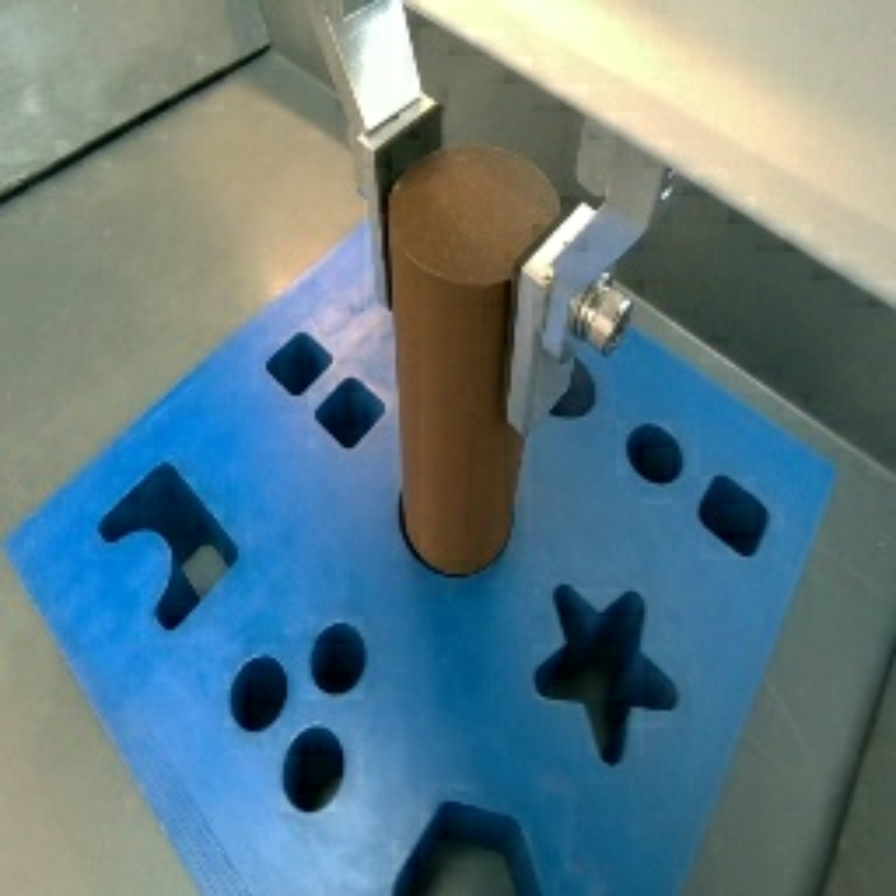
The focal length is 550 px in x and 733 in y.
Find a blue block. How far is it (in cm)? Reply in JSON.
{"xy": [232, 586], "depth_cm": 19.3}
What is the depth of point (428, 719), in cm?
17.2
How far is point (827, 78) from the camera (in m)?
0.062
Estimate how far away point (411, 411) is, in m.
0.146
